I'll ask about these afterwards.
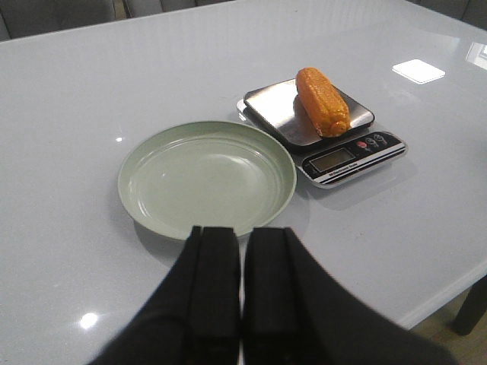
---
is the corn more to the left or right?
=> Right.
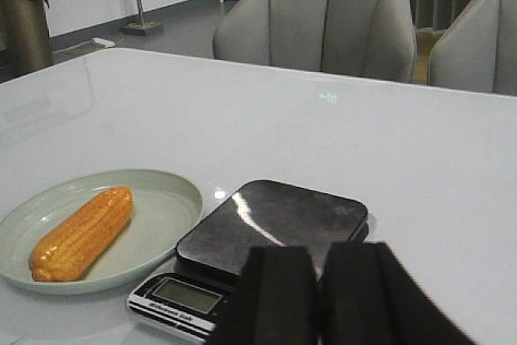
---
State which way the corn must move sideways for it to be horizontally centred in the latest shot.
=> Right.
